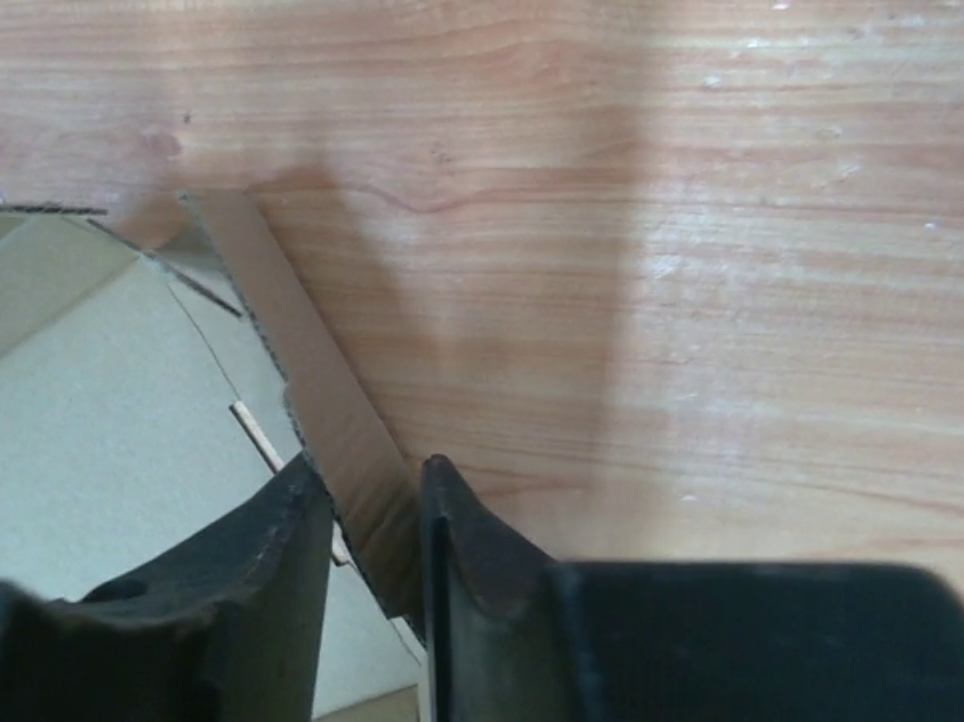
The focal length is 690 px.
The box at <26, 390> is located 100 mm from the end effector's fingertips.
